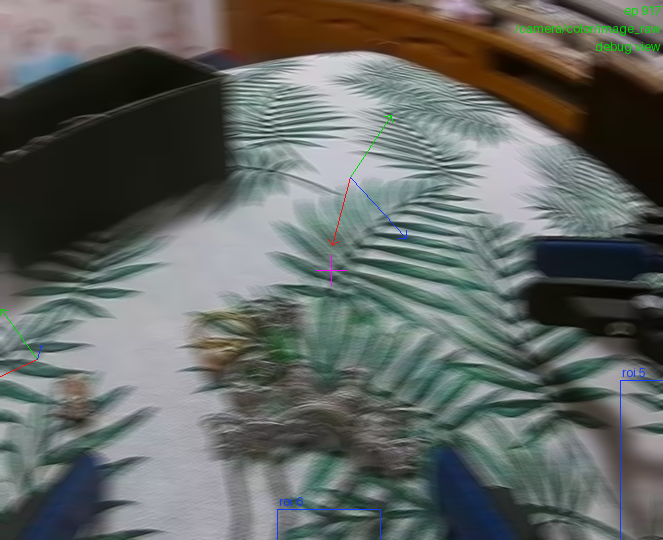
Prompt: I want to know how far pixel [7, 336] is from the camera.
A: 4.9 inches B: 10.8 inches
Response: A

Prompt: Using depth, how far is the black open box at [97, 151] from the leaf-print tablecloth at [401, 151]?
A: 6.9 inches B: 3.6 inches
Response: A

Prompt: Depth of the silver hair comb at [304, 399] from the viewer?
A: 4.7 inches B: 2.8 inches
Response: A

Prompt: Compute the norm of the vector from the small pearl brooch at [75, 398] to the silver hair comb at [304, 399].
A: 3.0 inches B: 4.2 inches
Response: A

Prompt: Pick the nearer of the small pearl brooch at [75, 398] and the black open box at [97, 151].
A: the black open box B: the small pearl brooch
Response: B

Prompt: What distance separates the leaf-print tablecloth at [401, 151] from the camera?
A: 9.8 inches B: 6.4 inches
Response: A

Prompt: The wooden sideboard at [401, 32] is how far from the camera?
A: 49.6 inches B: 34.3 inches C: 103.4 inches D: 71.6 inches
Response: A

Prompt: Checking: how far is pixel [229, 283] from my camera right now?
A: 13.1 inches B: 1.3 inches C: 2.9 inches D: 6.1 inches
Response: D

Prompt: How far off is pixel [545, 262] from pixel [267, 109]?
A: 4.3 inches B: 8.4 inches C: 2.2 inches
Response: B

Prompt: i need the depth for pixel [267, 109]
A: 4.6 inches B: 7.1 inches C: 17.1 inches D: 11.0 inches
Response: D

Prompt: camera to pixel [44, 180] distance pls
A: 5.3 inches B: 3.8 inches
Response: A

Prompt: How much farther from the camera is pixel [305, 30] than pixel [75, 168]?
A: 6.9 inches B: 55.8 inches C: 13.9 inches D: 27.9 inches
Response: B

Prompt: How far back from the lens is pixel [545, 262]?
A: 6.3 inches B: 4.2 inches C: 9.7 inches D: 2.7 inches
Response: A

